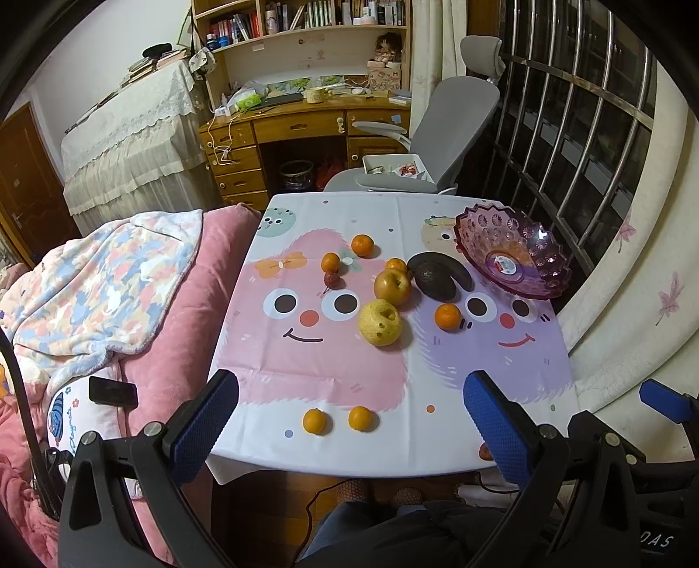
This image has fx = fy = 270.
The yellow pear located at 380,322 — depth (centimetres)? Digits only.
38.9
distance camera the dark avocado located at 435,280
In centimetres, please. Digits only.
44.9
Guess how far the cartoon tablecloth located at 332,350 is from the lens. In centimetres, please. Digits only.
43.0
